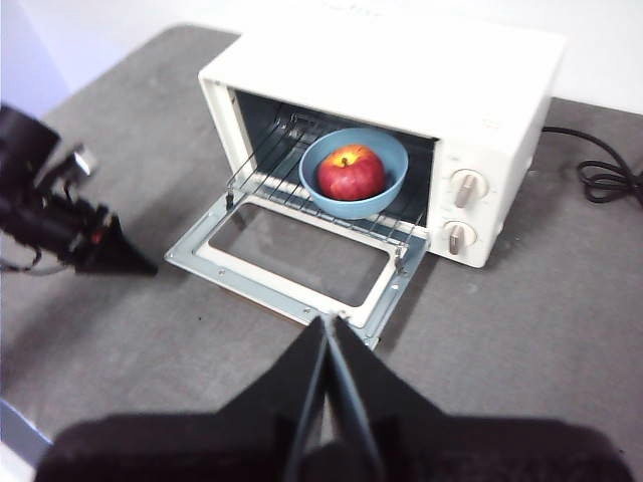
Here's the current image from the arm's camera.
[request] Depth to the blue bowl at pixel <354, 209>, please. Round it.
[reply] Around 49 cm.
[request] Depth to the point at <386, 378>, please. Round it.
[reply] Around 9 cm.
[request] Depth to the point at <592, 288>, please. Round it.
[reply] Around 53 cm.
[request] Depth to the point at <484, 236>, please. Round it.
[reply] Around 49 cm.
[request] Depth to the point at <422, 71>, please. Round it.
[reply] Around 48 cm.
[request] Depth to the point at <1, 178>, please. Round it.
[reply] Around 43 cm.
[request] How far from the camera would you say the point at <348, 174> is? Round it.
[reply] Around 49 cm.
